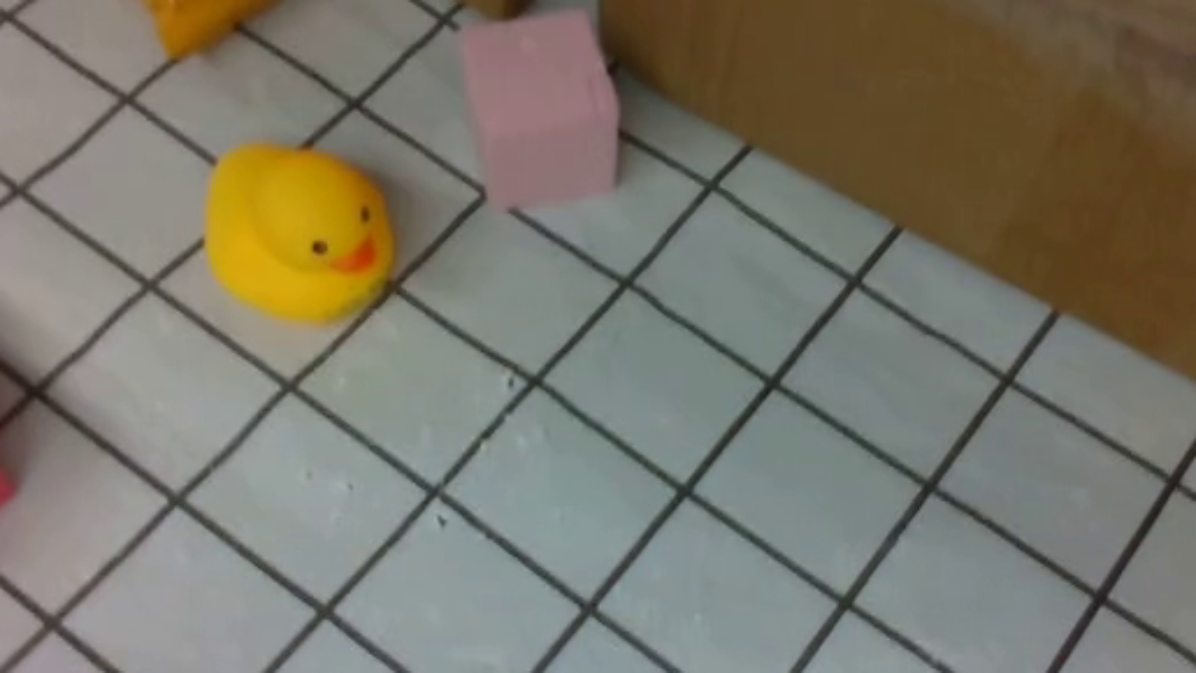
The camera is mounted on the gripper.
Prompt: If the duck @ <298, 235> and the pink block @ <542, 91> swapped places, on which side of the pink block @ <542, 91> would the duck then be in the image, right or left?
(A) right (B) left
Response: (A)

Prompt: If a printer prints this photo starting from its bottom edge, which of the duck or the pink block @ <542, 91> gets printed first?
(A) the duck (B) the pink block
Response: (A)

Prompt: To find the duck in the image after spotting the pink block @ <542, 91>, should I look right or left?
(A) right (B) left
Response: (B)

